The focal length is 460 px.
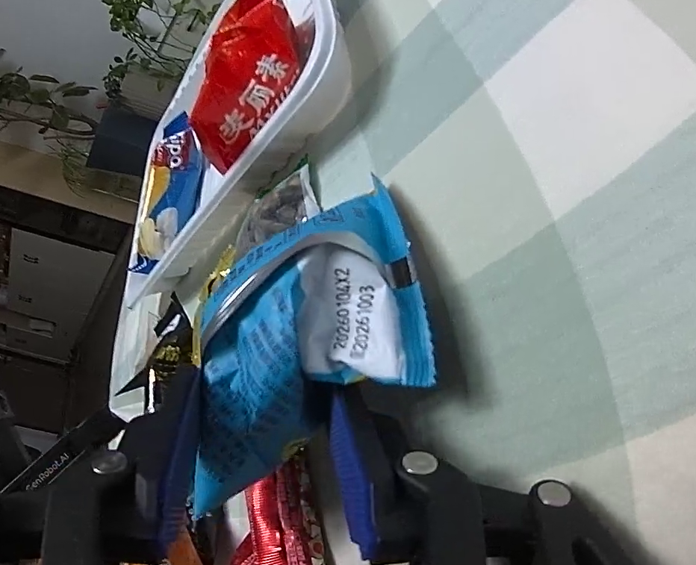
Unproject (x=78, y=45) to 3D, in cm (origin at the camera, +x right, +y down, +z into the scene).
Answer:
(-137.6, -126.5, 186.5)

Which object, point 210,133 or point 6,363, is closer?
point 210,133

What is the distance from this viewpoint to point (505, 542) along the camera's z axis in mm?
69

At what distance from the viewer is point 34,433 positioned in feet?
12.307

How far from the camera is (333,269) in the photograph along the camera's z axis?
0.112 m

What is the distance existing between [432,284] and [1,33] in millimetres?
2721

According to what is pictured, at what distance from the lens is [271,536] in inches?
5.16

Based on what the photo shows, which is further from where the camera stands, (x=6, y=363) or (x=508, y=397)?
(x=6, y=363)

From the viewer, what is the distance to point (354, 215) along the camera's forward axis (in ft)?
0.393

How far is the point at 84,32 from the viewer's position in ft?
5.953

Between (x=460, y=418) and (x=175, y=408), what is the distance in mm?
69

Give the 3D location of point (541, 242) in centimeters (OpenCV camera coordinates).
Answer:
(4.7, -0.9, 10.4)

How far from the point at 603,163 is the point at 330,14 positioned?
11.9 cm

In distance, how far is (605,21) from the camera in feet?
0.295

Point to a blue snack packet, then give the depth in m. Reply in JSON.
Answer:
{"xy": [298, 311], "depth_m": 0.108}

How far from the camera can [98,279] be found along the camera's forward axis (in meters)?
3.321

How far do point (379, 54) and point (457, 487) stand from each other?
163mm

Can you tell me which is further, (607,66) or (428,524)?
(607,66)
